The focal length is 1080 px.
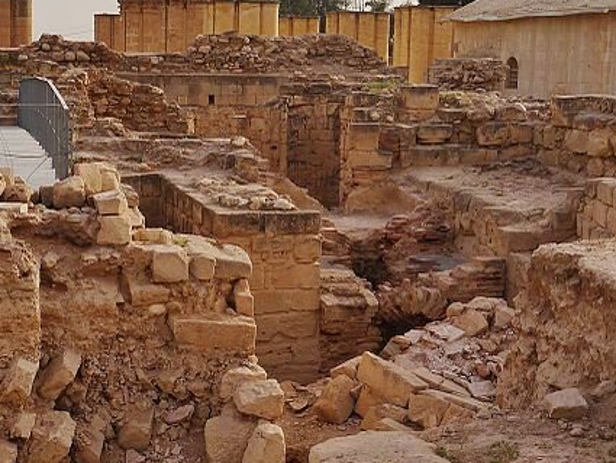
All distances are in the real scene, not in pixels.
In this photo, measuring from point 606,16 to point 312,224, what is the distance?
45.4ft

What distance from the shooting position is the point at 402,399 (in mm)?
8079

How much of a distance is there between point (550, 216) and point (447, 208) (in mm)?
2019

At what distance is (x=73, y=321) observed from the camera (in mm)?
7419

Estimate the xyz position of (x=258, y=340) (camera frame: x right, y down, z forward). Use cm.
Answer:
(-44, 96, 961)

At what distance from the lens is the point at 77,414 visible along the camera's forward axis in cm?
727

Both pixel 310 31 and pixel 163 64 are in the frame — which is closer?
pixel 163 64

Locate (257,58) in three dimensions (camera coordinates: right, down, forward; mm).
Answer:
(-978, -3307, 20644)

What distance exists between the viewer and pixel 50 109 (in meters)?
11.8

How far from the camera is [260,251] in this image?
31.1 feet

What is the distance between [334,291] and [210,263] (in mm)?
3133

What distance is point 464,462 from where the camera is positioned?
199 inches

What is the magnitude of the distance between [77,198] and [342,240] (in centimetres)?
551

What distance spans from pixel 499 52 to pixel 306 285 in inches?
689

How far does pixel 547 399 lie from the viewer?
5848 mm

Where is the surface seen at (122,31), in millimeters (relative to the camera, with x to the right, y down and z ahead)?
(-4168, -4494, 23973)

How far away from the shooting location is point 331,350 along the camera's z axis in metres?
10.3

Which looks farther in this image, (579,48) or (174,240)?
(579,48)

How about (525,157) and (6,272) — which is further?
(525,157)

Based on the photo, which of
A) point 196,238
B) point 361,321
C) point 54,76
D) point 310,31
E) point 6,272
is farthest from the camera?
point 310,31

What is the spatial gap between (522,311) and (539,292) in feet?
0.94

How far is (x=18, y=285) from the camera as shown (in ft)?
23.2

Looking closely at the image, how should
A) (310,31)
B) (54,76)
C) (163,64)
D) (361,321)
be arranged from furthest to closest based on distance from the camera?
1. (310,31)
2. (163,64)
3. (54,76)
4. (361,321)
